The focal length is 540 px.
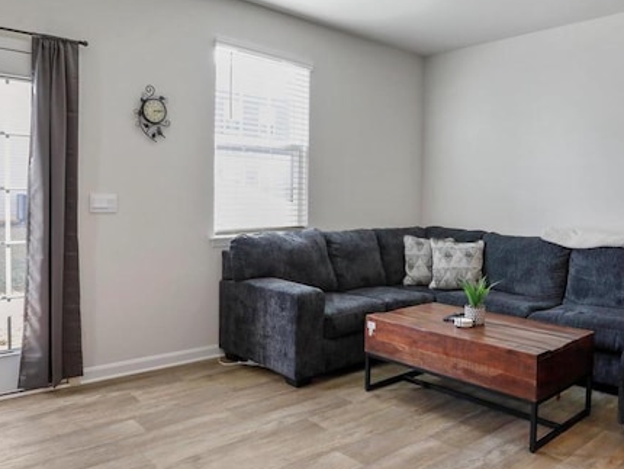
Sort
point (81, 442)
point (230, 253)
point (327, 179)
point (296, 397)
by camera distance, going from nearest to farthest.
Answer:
point (81, 442), point (296, 397), point (230, 253), point (327, 179)

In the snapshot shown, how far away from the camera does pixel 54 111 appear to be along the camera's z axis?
129 inches

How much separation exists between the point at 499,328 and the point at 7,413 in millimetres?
2719

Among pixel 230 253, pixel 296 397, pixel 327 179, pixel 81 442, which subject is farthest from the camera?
pixel 327 179

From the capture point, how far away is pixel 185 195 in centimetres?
389

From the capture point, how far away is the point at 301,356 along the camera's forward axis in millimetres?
3369

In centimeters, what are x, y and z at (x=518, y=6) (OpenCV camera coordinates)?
(155, -171, 384)

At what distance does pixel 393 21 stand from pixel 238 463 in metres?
3.50

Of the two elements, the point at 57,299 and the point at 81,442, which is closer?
the point at 81,442

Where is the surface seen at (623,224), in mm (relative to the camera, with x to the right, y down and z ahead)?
(2414, -78, 3959)

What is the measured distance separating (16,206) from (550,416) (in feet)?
10.9

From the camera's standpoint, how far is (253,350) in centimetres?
370

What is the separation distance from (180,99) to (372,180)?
1.99 meters

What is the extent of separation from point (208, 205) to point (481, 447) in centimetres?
246

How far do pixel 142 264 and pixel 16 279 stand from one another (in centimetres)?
71

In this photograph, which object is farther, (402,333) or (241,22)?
(241,22)

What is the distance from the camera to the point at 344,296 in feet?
13.0

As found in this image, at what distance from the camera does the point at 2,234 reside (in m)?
3.31

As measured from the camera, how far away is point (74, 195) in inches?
133

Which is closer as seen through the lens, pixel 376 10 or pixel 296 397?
pixel 296 397

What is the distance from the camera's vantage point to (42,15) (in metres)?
3.29

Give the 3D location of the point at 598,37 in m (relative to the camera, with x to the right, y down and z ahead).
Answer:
(2.28, -1.57, 4.01)

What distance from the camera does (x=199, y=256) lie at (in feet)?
13.1
